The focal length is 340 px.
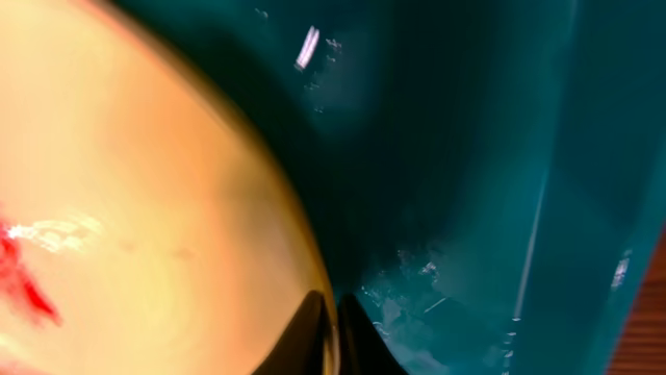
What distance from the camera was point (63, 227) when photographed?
0.10m

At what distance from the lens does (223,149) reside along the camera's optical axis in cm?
8.6

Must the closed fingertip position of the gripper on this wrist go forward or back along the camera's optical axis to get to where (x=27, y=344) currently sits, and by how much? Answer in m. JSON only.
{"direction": "forward", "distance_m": 0.034}

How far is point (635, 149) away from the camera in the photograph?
6.8 cm

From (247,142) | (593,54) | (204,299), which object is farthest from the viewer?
(204,299)

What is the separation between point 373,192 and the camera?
0.283ft

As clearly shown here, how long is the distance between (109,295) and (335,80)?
0.337 ft

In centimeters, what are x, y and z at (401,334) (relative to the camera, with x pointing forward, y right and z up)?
(10.7, 2.3, -4.7)

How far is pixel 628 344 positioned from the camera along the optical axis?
0.327 feet

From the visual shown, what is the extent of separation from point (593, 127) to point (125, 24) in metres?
0.10

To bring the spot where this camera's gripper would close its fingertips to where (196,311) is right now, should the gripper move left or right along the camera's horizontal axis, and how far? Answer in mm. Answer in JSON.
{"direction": "left", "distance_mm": 43}

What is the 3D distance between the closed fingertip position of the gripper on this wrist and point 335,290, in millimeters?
9

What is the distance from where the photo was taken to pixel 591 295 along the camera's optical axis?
87 mm

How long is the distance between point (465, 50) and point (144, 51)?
0.237ft

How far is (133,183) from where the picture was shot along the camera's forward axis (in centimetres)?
9.4

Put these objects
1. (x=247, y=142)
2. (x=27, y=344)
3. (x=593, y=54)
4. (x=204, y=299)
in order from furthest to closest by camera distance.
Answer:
(x=27, y=344), (x=204, y=299), (x=247, y=142), (x=593, y=54)

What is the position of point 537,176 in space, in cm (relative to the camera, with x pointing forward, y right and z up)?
(7.8, 4.9, 0.2)

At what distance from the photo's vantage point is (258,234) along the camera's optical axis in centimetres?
9.5

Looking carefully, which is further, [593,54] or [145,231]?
[145,231]

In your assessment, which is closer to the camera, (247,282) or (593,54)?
(593,54)

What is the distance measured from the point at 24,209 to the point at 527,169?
0.14 metres

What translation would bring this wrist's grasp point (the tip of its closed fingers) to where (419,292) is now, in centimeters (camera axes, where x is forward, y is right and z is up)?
(0.4, 2.7, 0.4)

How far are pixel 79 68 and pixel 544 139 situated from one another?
4.37 inches

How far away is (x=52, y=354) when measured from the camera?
0.425ft

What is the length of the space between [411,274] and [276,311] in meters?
0.04

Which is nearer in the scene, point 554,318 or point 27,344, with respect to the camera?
point 554,318

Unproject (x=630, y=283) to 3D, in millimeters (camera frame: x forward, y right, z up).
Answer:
(88, 79, -26)
